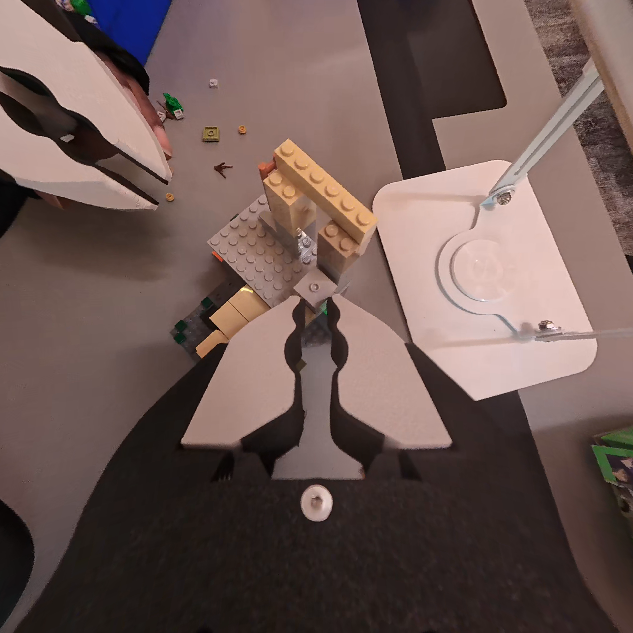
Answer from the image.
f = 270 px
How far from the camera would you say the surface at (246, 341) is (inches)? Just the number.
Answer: 3.8
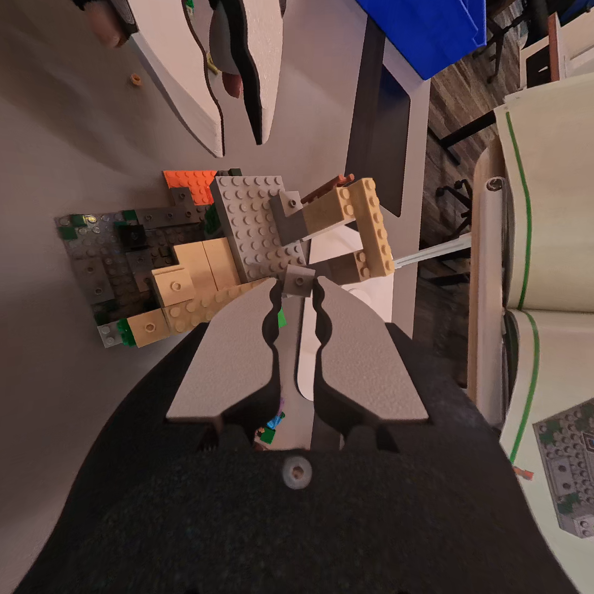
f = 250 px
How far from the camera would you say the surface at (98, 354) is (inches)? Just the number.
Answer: 7.3
